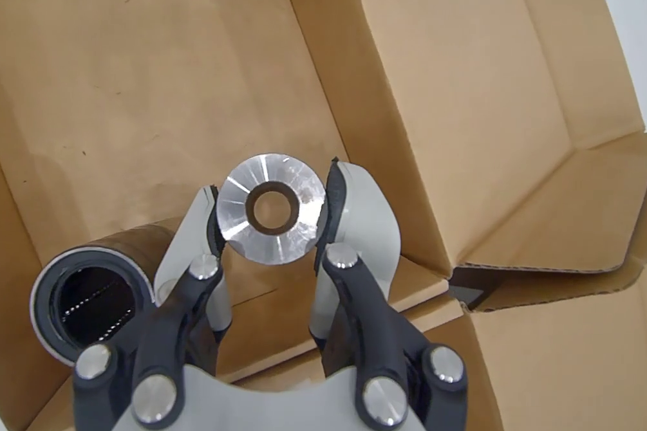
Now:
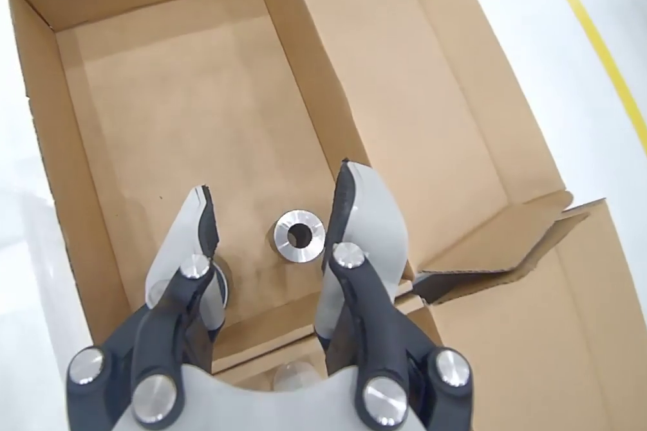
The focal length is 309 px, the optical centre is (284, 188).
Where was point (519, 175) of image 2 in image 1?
[589, 111]
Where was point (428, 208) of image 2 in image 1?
[476, 163]
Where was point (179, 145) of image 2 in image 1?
[105, 74]
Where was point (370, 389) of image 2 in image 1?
on the gripper
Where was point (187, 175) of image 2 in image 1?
[119, 119]
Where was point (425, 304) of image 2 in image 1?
[466, 311]
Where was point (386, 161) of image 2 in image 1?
[416, 87]
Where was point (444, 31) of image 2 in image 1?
out of view
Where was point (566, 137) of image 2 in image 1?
hidden
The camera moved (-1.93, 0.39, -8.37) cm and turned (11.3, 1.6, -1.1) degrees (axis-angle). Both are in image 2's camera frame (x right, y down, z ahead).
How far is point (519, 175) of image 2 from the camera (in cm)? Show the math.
In image 1: (589, 111)
Lens distortion: too large to triangulate
Depth by eye ≈ 33.1 cm
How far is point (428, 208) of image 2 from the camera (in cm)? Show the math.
In image 1: (476, 163)
Lens distortion: small
Corrected for the turn = (476, 163) rotated by (-11.3, -1.6, 1.1) degrees = (465, 228)
Shift in x = 465 - 428 = 37 px
Pixels from centre = 465 - 284 = 181 px
Depth = (focal length × move right - pixels from centre × move ahead) / shift = (309 × (-1.93) - 181 × (-8.37)) / 37 = (-596.37 - (-1514.97)) / 37 = 918.6 / 37 = 24.8 cm
